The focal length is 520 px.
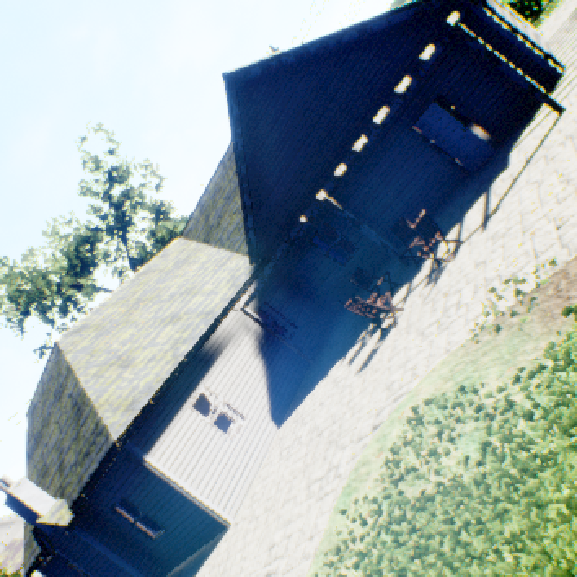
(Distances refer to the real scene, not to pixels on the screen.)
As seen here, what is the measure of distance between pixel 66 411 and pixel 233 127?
10751 mm

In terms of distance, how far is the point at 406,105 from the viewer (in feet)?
53.8

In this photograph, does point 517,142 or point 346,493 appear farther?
point 517,142

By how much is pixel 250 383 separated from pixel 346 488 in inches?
314

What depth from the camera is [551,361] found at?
18.8ft

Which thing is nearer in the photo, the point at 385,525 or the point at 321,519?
the point at 385,525

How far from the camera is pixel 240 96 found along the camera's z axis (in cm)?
1768

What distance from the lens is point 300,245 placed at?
19.5 meters

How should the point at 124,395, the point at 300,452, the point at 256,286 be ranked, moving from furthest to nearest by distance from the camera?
the point at 256,286, the point at 124,395, the point at 300,452

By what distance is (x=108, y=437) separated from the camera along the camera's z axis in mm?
11990

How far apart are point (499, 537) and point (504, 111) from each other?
13868mm

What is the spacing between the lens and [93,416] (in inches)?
523

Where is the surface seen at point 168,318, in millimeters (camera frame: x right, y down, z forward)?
(-4151, 1074, 17458)

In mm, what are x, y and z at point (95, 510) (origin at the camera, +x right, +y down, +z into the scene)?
(-5596, 6429, 13915)

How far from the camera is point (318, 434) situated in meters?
11.2

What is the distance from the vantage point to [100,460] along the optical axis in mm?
12223

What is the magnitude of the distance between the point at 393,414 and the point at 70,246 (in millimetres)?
35677

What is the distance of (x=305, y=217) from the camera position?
607 inches

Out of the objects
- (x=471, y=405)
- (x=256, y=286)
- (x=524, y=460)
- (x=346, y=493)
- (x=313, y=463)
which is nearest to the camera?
(x=524, y=460)

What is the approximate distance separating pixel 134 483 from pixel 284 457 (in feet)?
13.0

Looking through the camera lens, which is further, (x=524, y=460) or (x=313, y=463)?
(x=313, y=463)

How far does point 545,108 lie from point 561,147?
4.01 m

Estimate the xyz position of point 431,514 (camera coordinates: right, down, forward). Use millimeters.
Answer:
(1477, 2389, 5431)
